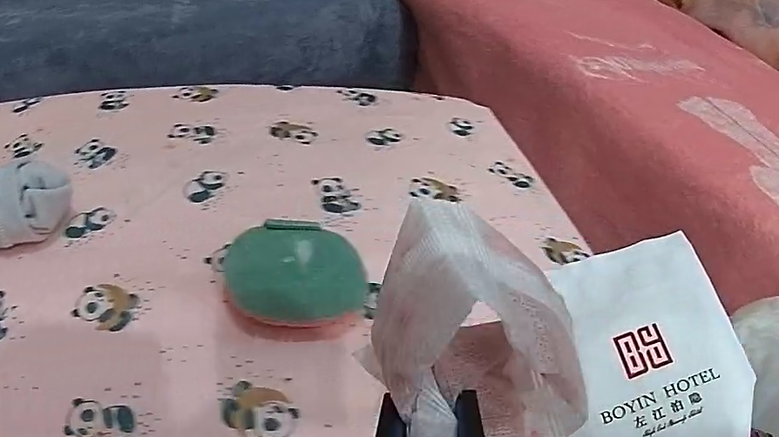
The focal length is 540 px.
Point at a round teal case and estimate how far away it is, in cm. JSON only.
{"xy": [298, 274], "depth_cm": 24.5}
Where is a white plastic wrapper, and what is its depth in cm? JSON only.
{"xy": [667, 369], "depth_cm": 14.8}
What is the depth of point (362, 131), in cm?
40.8
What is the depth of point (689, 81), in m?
0.605
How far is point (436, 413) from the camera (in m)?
0.107
